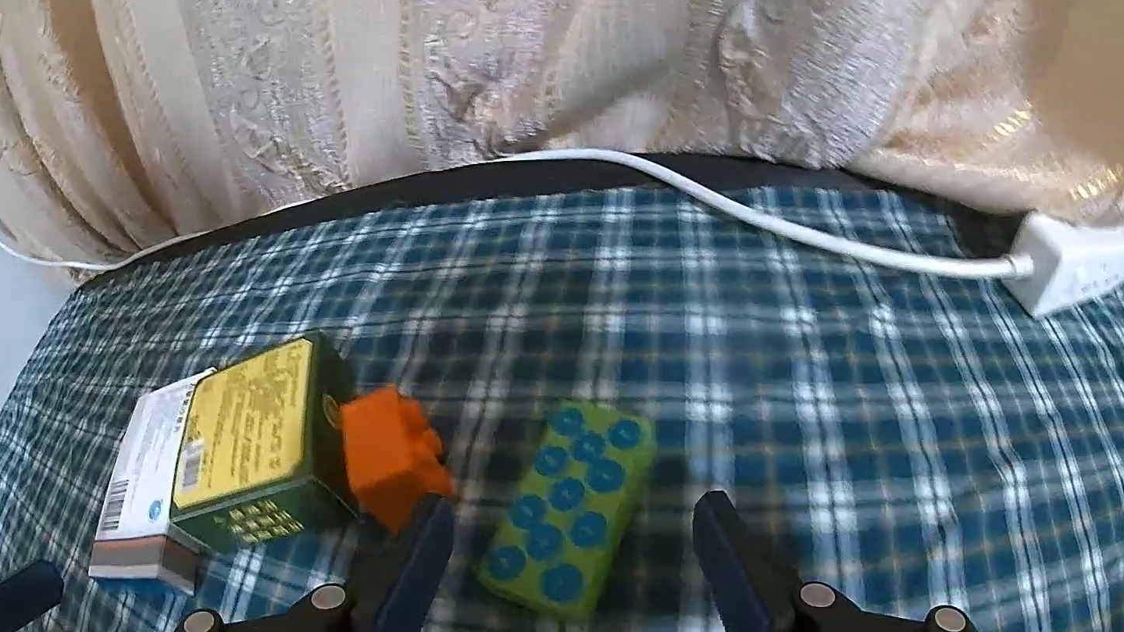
Q1. Would the green block seen at (549, 557) make it through a 10 millimeters-wide passage? (yes/no)
A1. no

